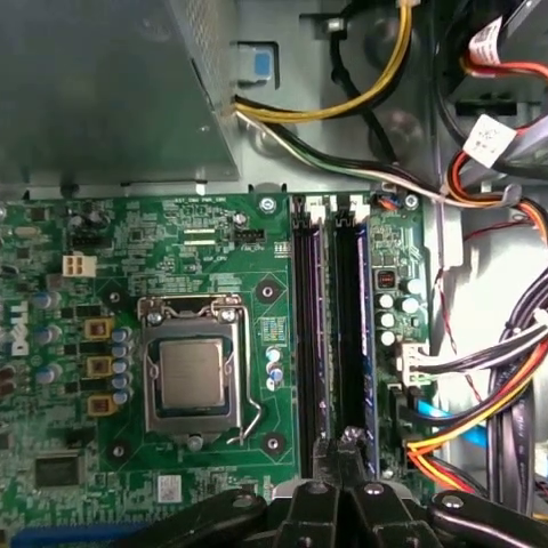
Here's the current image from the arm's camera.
will need to grip the processor socket at pixel [191, 378], how wide is it

31 mm

Let me know the depth of the processor socket at pixel [191, 378].

217 mm

Depth to the green motherboard at pixel [59, 250], please.

221 mm

